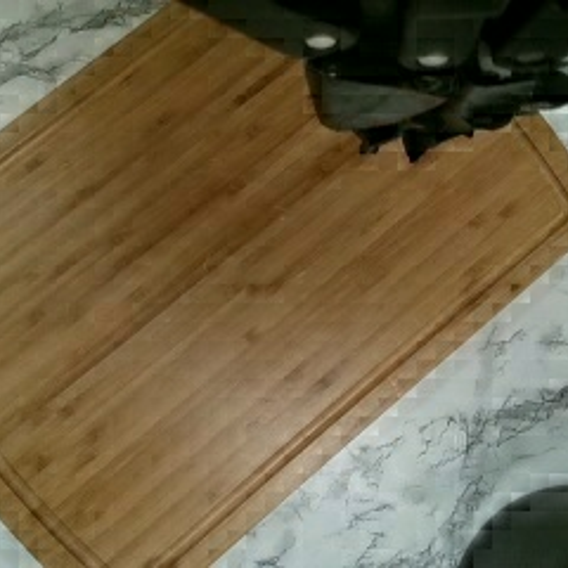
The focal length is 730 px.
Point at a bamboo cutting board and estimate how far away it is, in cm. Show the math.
Position in the image: (216, 294)
Edge pixels: (67, 83), (363, 425)
Apparent span = sqrt((363 - 67)**2 + (425 - 83)**2) = 452 px
Real span ~ 29.4 cm
Depth = focal length * real span / apparent span = 730 * 29.4 / 452 = 47.5 cm
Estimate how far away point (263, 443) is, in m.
0.448
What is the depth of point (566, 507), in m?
0.415
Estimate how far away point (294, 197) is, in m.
0.469
